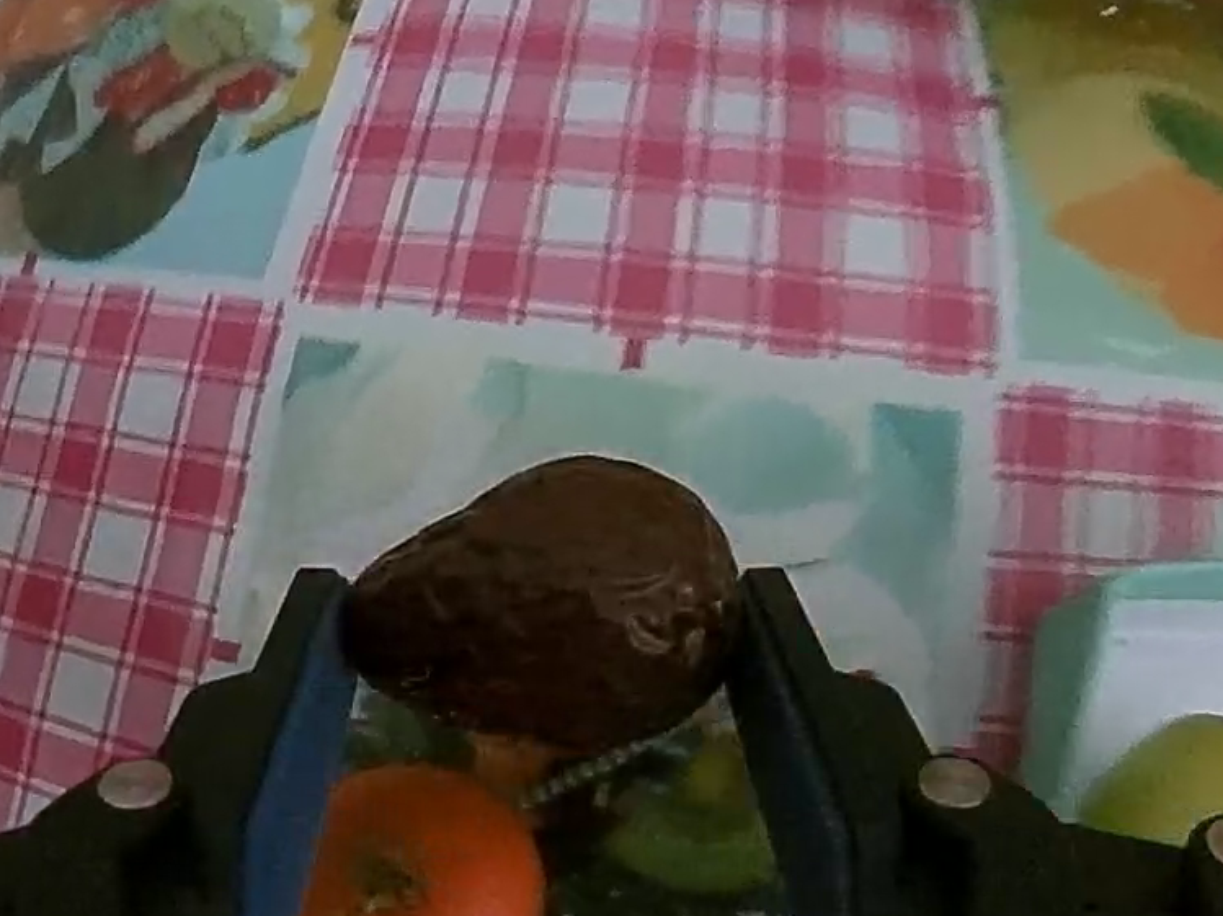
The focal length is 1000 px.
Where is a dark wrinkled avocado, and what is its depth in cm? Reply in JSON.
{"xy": [557, 613], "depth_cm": 9.5}
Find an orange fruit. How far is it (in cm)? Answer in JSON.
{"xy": [422, 915], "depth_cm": 10.8}
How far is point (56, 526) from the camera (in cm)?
16.5
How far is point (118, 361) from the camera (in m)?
0.177
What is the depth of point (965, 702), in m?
0.138
